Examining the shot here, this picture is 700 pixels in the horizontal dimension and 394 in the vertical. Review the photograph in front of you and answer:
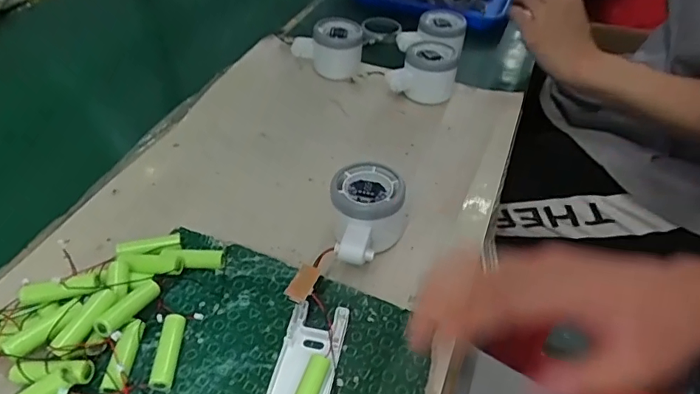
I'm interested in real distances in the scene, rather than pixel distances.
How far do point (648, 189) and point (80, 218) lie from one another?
633 mm

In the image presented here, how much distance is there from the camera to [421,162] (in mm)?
486

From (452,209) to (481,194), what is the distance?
0.034m

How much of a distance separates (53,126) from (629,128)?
101.6 centimetres

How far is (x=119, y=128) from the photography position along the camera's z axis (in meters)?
1.066

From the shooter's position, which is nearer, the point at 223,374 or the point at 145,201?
the point at 223,374

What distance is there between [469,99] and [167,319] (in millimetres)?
392

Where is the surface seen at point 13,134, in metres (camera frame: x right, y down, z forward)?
(-0.652, -0.121, 0.968)

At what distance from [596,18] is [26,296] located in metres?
1.373

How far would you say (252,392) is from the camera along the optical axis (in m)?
0.320

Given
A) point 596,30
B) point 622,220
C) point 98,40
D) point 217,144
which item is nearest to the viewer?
point 217,144

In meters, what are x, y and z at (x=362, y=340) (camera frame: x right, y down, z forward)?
(0.009, 0.100, 0.349)

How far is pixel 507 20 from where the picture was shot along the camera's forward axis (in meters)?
0.637

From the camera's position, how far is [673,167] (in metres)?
0.610

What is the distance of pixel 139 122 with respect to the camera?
1.080m

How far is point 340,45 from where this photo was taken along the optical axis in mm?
578

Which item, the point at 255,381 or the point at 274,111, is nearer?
the point at 255,381

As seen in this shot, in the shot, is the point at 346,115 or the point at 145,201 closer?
the point at 145,201

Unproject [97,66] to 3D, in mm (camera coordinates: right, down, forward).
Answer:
(-499, -258, 989)

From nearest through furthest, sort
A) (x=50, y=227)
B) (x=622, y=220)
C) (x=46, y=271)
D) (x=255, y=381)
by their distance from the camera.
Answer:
(x=255, y=381)
(x=46, y=271)
(x=50, y=227)
(x=622, y=220)

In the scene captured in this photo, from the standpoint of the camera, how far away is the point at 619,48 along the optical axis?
1.335 metres

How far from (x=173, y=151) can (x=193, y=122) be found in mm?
42

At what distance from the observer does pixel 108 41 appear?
0.974 m
